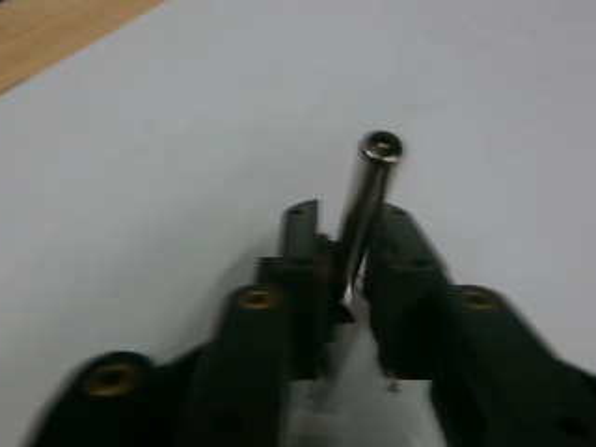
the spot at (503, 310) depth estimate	0.067 m
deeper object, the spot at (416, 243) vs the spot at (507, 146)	The spot at (507, 146)
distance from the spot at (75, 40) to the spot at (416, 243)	0.206 m
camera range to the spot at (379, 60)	0.174 m
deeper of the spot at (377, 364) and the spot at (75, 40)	The spot at (75, 40)
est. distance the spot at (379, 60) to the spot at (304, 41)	0.034 m
